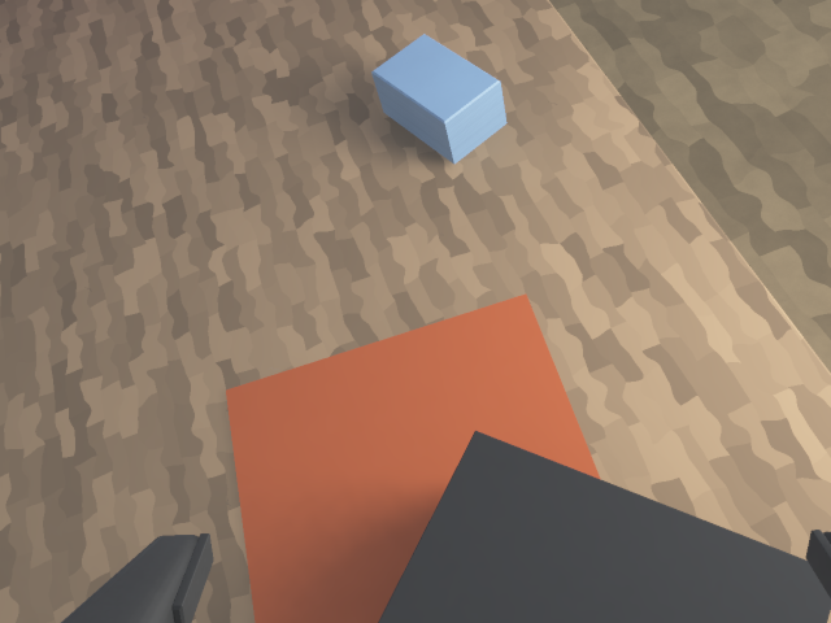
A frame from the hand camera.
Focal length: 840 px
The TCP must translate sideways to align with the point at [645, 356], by 4.7in to the right.
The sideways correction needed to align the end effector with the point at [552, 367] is 2.5in to the right.
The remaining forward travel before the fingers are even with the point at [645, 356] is 14.3in.
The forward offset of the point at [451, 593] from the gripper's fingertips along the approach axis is 8.0in.
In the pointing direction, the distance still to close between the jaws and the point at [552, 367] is 14.4in.
